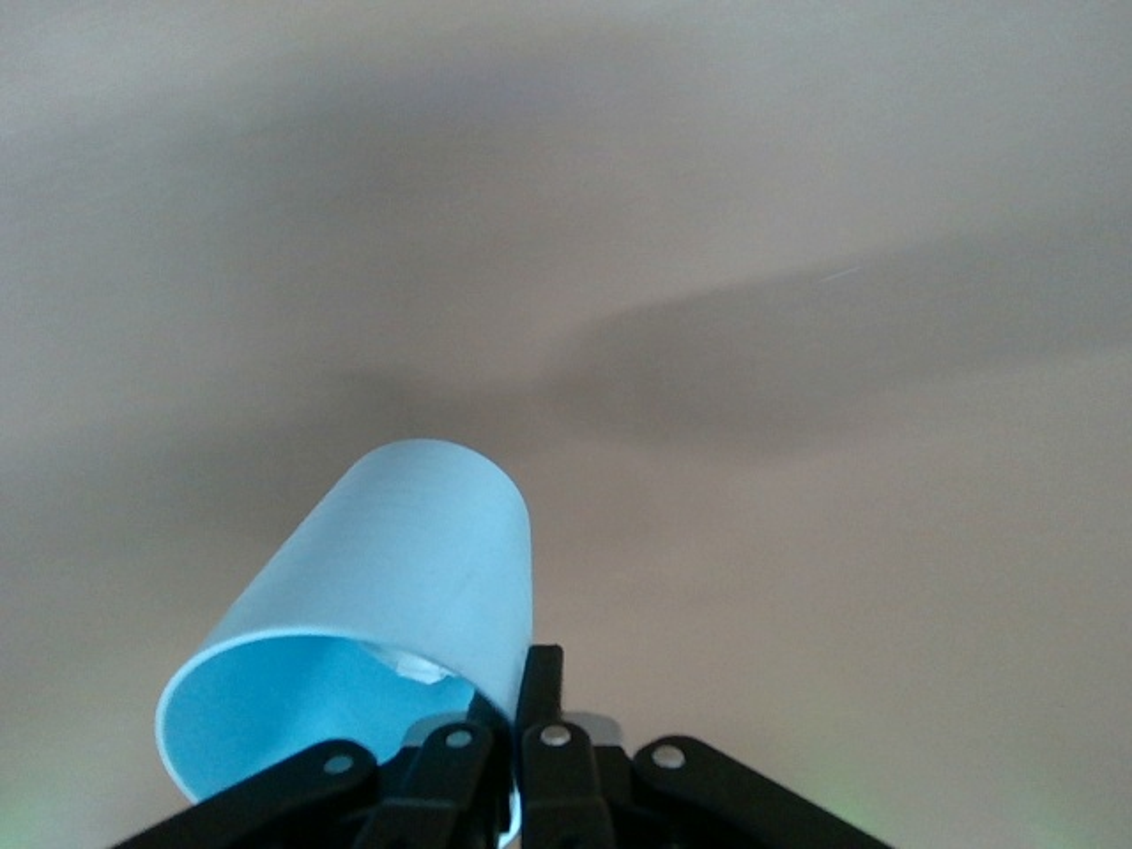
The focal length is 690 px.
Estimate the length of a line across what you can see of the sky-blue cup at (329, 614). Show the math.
Physical size: about 7.3 cm
Opposite edges: (206, 641), (529, 571)
Size in the image = sqrt((529 - 206)^2 + (641 - 571)^2) = 330 px
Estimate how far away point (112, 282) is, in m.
0.257
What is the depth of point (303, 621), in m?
0.122
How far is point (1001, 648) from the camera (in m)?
0.343
